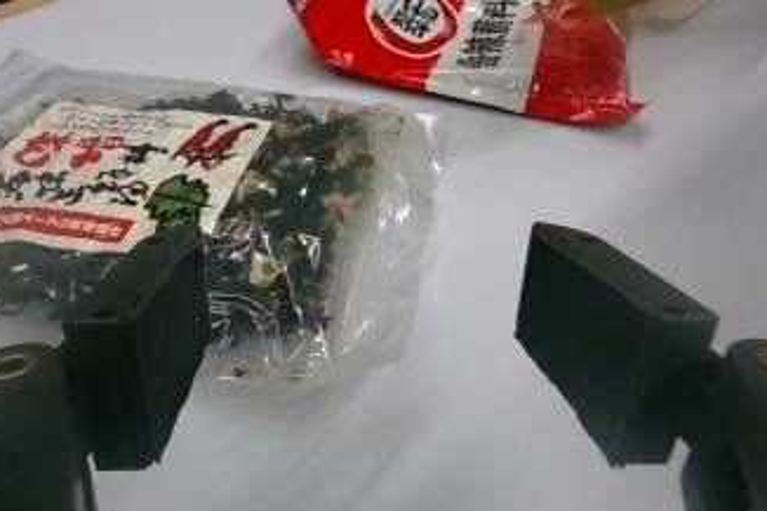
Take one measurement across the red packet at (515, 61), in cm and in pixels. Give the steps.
True size: about 17.3 cm
Edge pixels: (330, 61), (624, 61)
Size in the image = 624 - 330 = 294 px
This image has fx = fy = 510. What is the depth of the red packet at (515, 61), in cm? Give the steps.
Depth = focal length * true size / size in the image = 510 * 17.3 / 294 = 30.0 cm
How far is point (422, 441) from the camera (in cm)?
17.6
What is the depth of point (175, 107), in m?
0.264
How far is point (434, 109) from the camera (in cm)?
29.8
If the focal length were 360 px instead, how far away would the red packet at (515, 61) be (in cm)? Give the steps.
Depth = focal length * true size / size in the image = 360 * 17.3 / 294 = 21.2 cm
